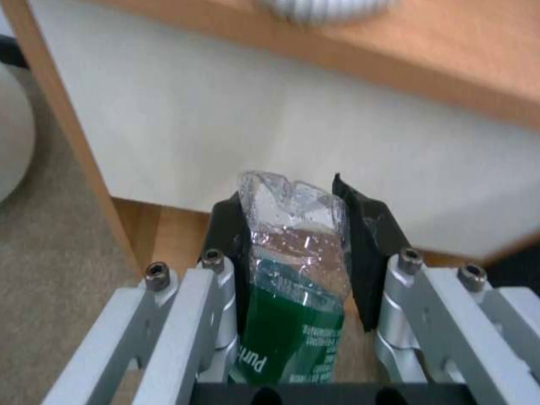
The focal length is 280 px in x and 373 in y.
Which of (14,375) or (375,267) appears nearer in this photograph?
(375,267)

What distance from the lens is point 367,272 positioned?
0.324 ft

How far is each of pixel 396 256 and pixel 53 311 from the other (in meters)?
0.537

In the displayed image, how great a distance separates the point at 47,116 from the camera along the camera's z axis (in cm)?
54.8

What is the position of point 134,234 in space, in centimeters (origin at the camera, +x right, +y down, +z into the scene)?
(-15.9, 2.8, 32.5)

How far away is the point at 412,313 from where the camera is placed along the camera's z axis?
8.1 centimetres

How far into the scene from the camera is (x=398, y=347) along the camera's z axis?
0.091 m

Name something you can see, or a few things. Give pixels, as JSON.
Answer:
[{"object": "crushed clear bottle", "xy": [292, 271]}]

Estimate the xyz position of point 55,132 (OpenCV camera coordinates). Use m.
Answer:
(-0.424, -0.104, 0.544)

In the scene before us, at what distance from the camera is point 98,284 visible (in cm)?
46.7

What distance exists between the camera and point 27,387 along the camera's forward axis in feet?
1.320

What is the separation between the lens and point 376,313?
10.0cm

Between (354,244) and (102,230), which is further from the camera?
(102,230)

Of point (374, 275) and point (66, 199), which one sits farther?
point (66, 199)

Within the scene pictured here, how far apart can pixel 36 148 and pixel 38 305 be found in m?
0.229

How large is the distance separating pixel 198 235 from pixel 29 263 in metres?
0.284

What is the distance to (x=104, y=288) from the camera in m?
0.466
